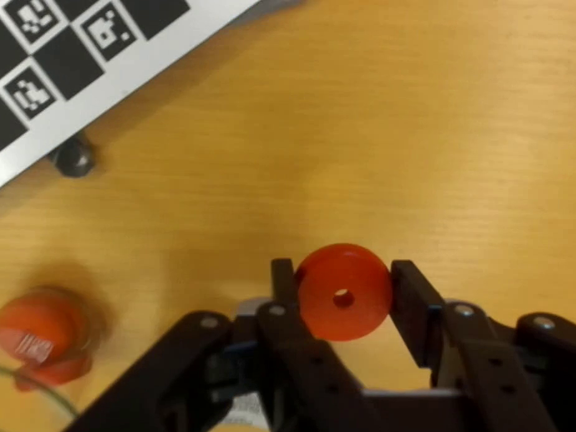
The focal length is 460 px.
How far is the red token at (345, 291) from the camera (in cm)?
16.9
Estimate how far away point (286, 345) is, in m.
0.104
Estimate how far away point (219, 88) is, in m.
0.195
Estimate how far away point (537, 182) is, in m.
0.212
